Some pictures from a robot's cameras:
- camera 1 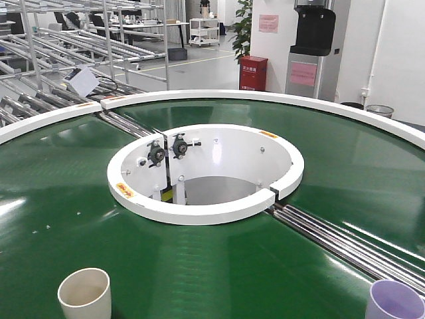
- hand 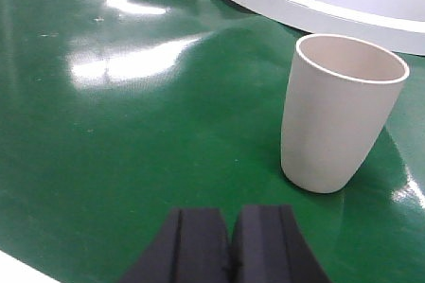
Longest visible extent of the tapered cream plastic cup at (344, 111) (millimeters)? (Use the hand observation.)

119

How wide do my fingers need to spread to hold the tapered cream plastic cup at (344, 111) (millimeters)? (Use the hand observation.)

69

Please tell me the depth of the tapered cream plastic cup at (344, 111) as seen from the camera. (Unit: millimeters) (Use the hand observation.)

298

